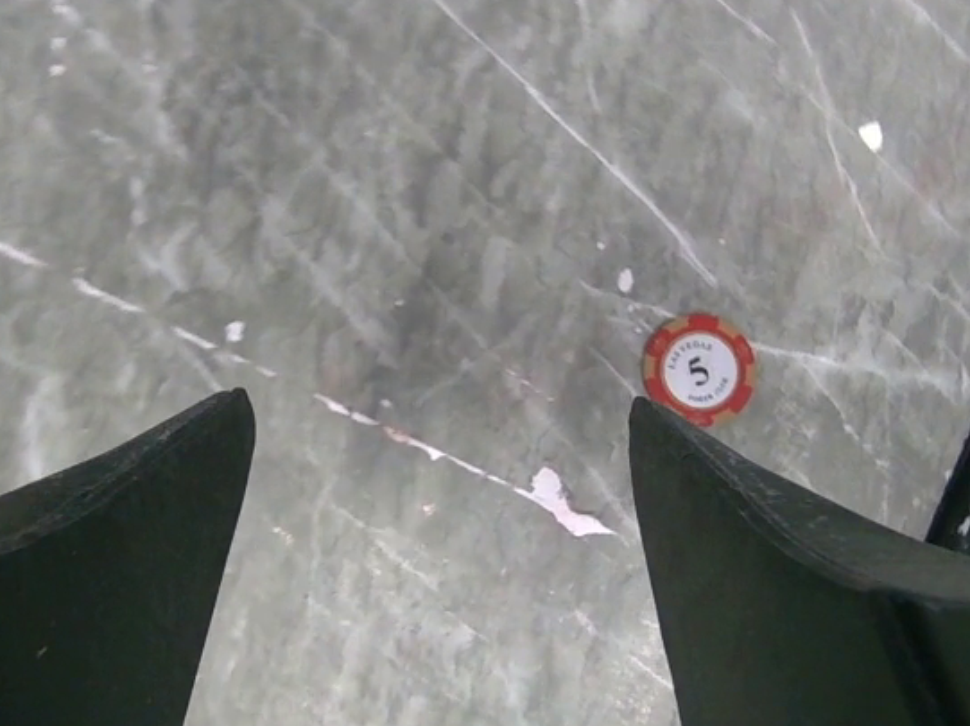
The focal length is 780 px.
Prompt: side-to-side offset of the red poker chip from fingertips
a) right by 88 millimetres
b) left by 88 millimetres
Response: a)

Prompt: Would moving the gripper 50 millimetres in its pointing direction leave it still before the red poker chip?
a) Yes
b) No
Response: a)

